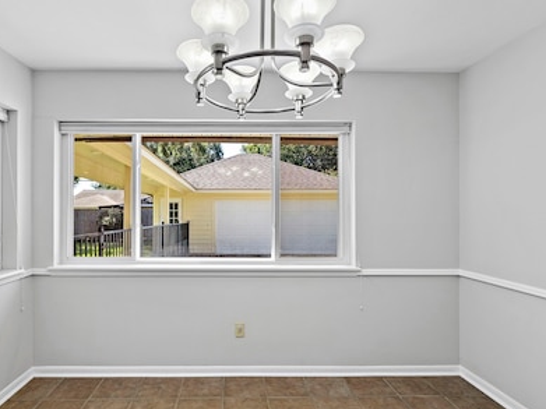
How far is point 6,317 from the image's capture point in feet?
8.53

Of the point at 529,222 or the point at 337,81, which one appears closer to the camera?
the point at 337,81

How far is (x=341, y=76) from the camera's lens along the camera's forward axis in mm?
1480

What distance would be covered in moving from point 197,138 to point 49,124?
1139 millimetres

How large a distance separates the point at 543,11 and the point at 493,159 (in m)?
0.93

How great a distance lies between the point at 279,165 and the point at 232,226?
2.08 ft

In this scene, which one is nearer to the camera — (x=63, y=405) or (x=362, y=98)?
(x=63, y=405)

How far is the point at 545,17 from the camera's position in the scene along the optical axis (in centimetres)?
244

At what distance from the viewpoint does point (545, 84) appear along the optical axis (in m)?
2.50

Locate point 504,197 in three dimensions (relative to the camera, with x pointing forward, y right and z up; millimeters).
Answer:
(2823, 1505, 44)

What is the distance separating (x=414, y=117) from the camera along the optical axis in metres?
3.25

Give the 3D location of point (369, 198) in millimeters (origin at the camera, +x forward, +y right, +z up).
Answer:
(3224, 730, 42)

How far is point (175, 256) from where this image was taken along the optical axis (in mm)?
3268

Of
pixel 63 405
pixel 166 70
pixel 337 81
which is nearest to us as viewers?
pixel 337 81

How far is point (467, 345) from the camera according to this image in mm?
3204

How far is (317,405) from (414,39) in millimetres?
2434

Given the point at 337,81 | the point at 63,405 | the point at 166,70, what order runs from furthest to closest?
the point at 166,70
the point at 63,405
the point at 337,81

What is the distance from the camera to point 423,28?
2.53 metres

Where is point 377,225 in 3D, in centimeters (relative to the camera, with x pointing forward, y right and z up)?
(323, 79, -16)

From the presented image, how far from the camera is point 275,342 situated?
123 inches

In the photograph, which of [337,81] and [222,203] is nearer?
[337,81]

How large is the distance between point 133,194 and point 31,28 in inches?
53.1

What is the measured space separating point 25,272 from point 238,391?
1.77 m
